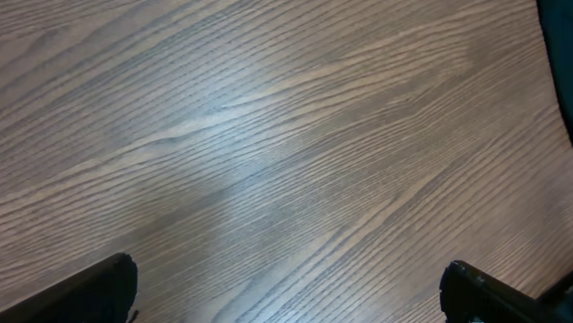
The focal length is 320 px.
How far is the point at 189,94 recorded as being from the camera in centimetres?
30.9

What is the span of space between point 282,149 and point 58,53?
0.718ft

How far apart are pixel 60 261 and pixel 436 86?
0.421m

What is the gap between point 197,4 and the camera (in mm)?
316

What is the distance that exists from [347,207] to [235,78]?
0.175m

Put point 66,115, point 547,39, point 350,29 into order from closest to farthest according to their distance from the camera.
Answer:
point 66,115 → point 350,29 → point 547,39

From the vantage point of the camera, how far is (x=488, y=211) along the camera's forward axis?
38.4 centimetres

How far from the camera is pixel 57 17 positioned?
28.5 cm

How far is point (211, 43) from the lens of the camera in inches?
12.47

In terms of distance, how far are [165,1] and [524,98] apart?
17.44 inches

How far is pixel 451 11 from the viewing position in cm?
38.9

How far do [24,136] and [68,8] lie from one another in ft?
0.393

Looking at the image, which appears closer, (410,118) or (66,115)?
(66,115)

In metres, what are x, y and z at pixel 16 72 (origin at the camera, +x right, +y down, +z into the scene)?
(-0.231, -0.076, 0.275)

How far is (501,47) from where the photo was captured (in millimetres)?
405

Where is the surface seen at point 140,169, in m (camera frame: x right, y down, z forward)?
(-0.133, 0.007, 0.294)

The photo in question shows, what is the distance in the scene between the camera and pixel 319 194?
33.4cm

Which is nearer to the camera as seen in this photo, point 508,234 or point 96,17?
point 96,17

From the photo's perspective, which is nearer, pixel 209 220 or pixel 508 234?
pixel 209 220

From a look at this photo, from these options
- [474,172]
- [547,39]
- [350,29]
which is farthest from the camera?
[547,39]

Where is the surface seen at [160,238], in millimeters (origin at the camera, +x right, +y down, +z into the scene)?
(-115, 70, 295)

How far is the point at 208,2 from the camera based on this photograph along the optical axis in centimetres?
31.8

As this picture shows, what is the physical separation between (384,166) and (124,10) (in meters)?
0.303
